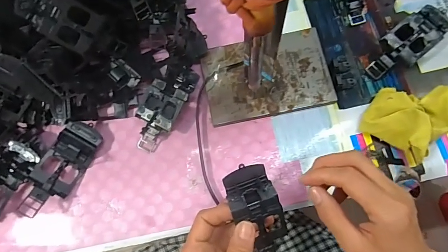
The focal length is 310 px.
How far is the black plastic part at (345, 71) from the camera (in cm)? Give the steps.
Opposite edges: (340, 55), (347, 89)
Real size ≈ 4.2 cm
Apparent size = sqrt((347 - 340)^2 + (89 - 55)^2) = 35 px
Depth = focal length * real size / apparent size = 310 * 4.2 / 35 = 37.2 cm
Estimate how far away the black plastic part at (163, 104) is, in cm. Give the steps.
Opposite edges: (184, 66), (138, 148)
Real size ≈ 11.1 cm
Apparent size = sqrt((184 - 138)^2 + (148 - 66)^2) = 94 px
Depth = focal length * real size / apparent size = 310 * 11.1 / 94 = 36.6 cm
